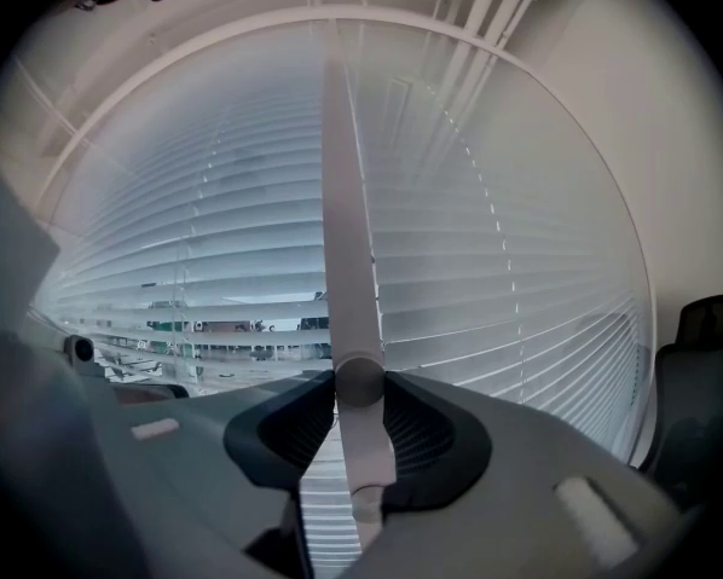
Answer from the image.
> How far does the thin white wand at (x=346, y=242) sit from the spot at pixel (x=287, y=171), in m?
0.132 m.
> The thin white wand at (x=346, y=242) is how far from the camera, in m?
0.114 m.
> Compute the depth of the spot at pixel (x=458, y=168) in camera coordinates. Measure in m.
0.179 m.
> depth check: the spot at pixel (x=362, y=411) vs the spot at pixel (x=287, y=171), which is farther
The spot at pixel (x=287, y=171).
